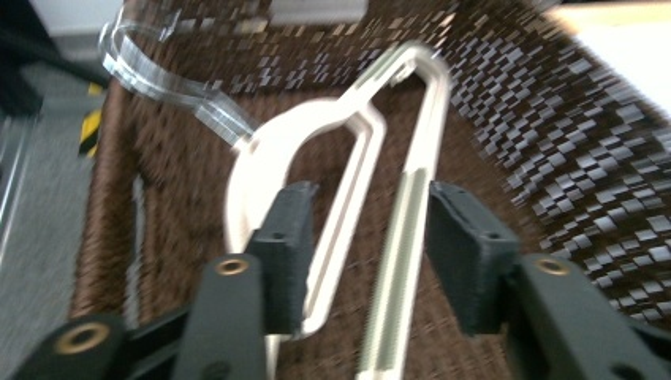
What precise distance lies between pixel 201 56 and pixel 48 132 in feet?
3.664

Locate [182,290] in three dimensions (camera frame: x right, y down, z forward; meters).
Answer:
(-0.089, 0.058, 0.198)

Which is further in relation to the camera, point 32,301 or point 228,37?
point 32,301

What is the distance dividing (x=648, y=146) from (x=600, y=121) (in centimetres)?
3.0

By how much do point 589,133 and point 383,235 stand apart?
0.148 metres

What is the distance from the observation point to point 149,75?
19.5 centimetres

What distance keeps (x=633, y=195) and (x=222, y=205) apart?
262 millimetres

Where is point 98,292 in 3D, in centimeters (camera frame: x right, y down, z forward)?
(-7.7, 3.3, 11.1)

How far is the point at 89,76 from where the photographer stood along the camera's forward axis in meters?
0.984

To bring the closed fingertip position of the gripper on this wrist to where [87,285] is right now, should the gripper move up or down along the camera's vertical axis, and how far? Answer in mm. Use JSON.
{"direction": "down", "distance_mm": 24}

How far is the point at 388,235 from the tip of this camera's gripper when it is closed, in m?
0.148

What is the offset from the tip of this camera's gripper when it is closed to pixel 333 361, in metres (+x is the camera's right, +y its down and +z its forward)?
(-0.011, 0.096, 0.093)

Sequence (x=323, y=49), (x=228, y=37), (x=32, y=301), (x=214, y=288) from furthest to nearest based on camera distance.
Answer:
(x=32, y=301), (x=323, y=49), (x=228, y=37), (x=214, y=288)

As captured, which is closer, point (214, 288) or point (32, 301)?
point (214, 288)

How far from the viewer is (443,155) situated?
1.005 feet

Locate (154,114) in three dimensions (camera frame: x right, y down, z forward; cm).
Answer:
(-10.5, -4.4, 19.8)

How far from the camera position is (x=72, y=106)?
1.129 meters

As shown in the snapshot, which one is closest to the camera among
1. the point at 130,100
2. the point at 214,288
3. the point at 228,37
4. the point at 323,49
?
the point at 214,288

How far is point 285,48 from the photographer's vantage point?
298 mm

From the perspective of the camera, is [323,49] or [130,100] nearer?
[130,100]

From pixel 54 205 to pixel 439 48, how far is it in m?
1.074

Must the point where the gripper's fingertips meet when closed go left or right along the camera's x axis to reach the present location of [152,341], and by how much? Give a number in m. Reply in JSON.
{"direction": "left", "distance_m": 0.043}

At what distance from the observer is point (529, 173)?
0.880 feet

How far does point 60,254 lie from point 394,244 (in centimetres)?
97.1

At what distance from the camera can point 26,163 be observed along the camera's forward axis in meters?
1.004

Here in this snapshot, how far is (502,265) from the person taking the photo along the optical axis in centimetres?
7.2

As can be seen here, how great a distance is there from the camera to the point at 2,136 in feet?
3.418
